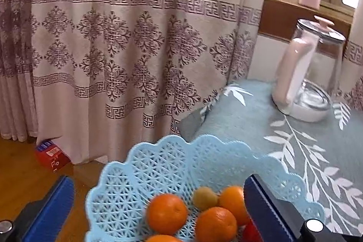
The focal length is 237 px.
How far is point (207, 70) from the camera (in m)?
0.67
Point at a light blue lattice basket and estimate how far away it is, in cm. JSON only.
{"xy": [179, 158], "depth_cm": 25.8}
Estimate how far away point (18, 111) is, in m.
1.23
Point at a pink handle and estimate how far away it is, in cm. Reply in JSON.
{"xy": [292, 71], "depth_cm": 36.1}
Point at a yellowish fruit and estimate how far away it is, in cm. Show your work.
Pixel: (204, 198)
Endpoints: (192, 202), (215, 193)
Apparent size = √((215 - 192)² + (202 - 193)²) = 25 px
True size ≈ 2.5 cm
Distance = focal length · true size / apparent size = 237 · 2.5 / 25 = 23.7 cm
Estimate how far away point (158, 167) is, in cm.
24.7
